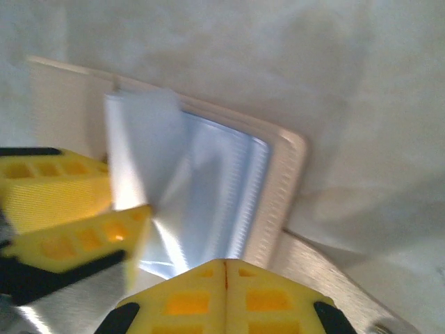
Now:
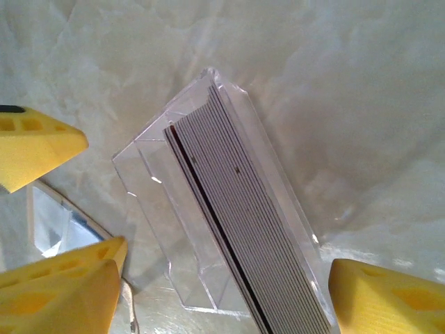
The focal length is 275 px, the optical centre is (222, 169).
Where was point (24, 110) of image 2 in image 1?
moved
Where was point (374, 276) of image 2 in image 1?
on the gripper
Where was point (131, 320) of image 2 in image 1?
out of view
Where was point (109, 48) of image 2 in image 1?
out of view
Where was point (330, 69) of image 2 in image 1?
out of view
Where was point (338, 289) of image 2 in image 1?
on the gripper
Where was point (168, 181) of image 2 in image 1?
out of view
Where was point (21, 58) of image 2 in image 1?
out of view
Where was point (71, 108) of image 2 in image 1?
out of view
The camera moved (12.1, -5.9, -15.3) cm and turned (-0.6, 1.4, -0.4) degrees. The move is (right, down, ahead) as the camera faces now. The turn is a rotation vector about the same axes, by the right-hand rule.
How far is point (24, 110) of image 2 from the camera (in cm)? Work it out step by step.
In image 1: it moved, so can't triangulate
Estimated depth ≈ 16.3 cm
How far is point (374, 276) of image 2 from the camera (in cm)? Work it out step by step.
In image 1: it moves with the camera, so can't triangulate
Estimated depth ≈ 7.6 cm
